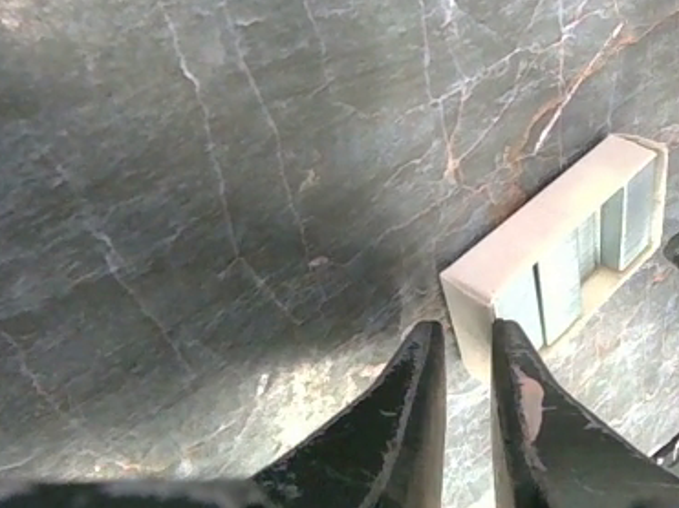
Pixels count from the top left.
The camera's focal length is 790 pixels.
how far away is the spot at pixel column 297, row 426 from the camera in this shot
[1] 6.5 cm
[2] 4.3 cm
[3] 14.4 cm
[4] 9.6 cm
[3] 14.4 cm
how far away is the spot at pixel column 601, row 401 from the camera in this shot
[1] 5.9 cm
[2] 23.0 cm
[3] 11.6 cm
[2] 23.0 cm
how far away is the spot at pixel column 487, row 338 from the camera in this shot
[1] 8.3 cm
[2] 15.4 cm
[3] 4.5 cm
[2] 15.4 cm
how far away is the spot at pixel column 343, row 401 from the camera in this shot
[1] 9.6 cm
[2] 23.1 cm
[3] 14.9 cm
[3] 14.9 cm
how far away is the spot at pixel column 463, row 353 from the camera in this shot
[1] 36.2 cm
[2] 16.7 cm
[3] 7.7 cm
[2] 16.7 cm
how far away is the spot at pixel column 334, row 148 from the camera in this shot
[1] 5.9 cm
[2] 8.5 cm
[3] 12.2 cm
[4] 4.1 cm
[3] 12.2 cm
